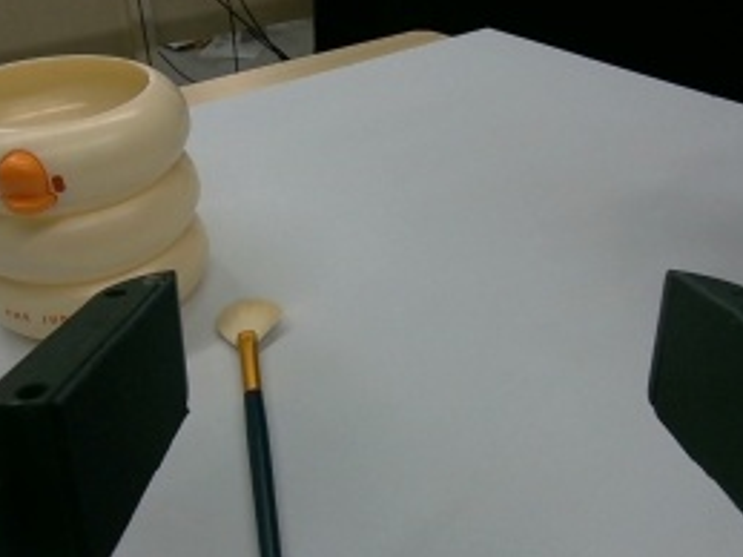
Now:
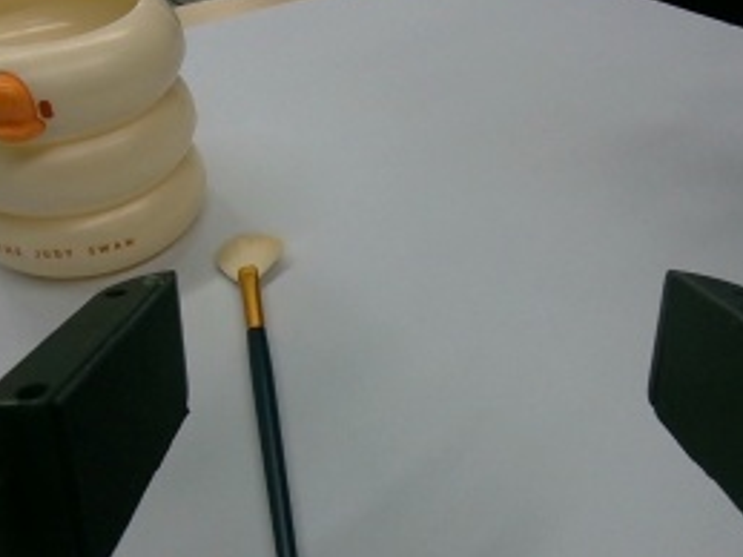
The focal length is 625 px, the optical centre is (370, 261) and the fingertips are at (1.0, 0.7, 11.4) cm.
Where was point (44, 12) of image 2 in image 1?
[61, 95]
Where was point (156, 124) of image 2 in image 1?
[162, 196]
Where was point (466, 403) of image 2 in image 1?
[462, 461]
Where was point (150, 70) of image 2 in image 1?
[157, 146]
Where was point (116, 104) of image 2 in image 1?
[124, 178]
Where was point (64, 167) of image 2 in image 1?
[74, 237]
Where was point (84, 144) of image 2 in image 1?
[93, 215]
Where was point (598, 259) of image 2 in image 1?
[593, 319]
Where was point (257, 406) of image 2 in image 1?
[252, 470]
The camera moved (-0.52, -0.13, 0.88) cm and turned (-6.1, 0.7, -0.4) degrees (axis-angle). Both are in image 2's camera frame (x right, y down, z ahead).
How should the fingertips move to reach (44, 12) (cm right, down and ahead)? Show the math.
Match in image 1: (61, 95)
Lens distortion: small
Without the rotation = (61, 95) rotated by (6.1, -0.7, 0.4) degrees = (42, 18)
Shift in y = 18 - 12 = 6 px, too small to triangulate
Estimated depth ≈ 26.6 cm
Right of the camera ≈ -14.0 cm
Down from the camera ≈ -10.7 cm
Offset = (right, down, depth) - fingertips = (-14.0, -10.7, 26.6) - (1.0, 0.7, 11.4) = (-15.0, -11.4, 15.2) cm
If I closed now, would that point be between the fingertips? no
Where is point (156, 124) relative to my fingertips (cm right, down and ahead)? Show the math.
Match in image 1: (162, 196)
Lens distortion: small
Without the rotation = (162, 196) rotated by (6.1, -0.7, 0.4) degrees = (151, 126)
Shift in x = 151 - 156 = -5 px, too small to triangulate
Estimated depth ≈ 23.9 cm
Right of the camera = (x - centre x) * depth / focal length = (156 - 370) * 23.9 / 625 = -8.2 cm
Down from the camera = (y - centre y) * depth / focal length = (124 - 261) * 23.9 / 625 = -5.2 cm
Offset = (right, down, depth) - fingertips = (-8.2, -5.2, 23.9) - (1.0, 0.7, 11.4) = (-9.2, -5.9, 12.5) cm
If I closed now, would that point be between the fingertips? no
